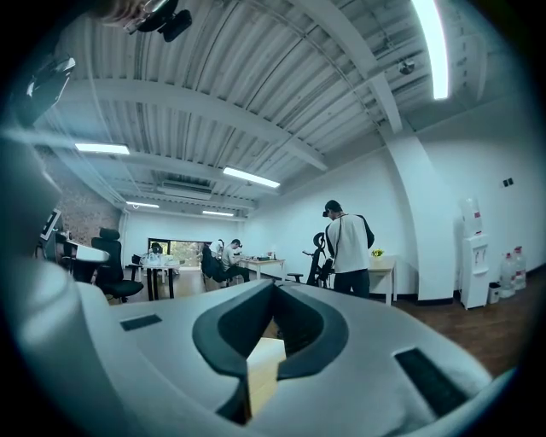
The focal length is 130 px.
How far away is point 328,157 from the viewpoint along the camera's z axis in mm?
2537

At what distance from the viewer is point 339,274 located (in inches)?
45.87

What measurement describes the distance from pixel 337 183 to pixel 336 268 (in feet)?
6.150

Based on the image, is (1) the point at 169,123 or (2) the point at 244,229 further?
(2) the point at 244,229

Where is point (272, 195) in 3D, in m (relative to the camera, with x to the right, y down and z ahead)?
(0.044, -0.781, 4.284)

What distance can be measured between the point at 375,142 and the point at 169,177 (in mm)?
4888

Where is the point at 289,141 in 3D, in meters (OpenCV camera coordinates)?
(0.294, -1.234, 1.889)

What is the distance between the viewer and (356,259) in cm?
104.3

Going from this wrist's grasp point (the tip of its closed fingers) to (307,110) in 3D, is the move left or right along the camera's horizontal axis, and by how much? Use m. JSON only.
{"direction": "right", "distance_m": 0.527}

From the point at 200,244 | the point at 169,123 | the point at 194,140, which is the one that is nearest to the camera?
the point at 169,123

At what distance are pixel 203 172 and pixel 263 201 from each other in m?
2.428

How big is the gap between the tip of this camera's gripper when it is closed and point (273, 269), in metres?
4.186

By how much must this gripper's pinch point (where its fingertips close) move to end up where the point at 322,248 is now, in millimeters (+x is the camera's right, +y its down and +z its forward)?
(592, 297, 1314)

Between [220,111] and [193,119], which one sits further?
[193,119]

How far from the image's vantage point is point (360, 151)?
197.4 cm

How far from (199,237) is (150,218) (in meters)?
2.101

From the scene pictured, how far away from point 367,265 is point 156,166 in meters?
3.802

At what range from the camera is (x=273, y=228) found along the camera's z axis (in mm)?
4113

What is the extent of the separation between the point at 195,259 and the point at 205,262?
3575 millimetres

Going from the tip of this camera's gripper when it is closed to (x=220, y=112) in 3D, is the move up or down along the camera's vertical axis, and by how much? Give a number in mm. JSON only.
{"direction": "up", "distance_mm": 1378}

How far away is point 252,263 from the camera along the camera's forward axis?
2.618m

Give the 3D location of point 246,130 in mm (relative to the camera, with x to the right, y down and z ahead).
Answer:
(-352, -1240, 1604)

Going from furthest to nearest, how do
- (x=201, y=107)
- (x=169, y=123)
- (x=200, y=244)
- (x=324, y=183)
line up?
(x=200, y=244), (x=324, y=183), (x=169, y=123), (x=201, y=107)

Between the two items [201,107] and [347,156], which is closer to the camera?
[201,107]

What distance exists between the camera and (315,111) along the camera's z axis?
1565 mm

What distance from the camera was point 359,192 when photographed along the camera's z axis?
6.769 feet

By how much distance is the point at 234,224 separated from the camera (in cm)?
579.5
